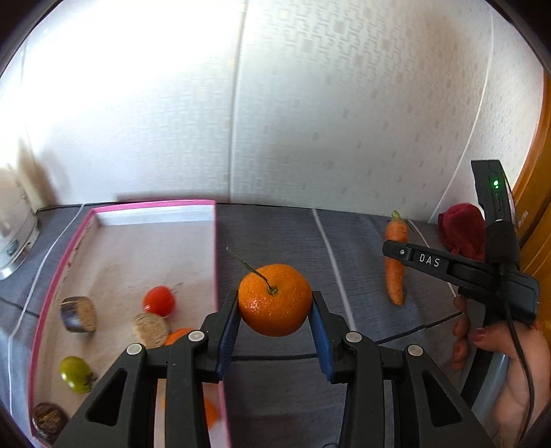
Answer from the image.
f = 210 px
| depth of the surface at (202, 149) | 0.238 m. |
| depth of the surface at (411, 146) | 0.243 m. |
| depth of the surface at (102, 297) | 0.161 m. |
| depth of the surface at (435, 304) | 0.210 m. |
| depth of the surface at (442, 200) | 0.320 m. |
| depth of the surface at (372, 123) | 0.224 m. |
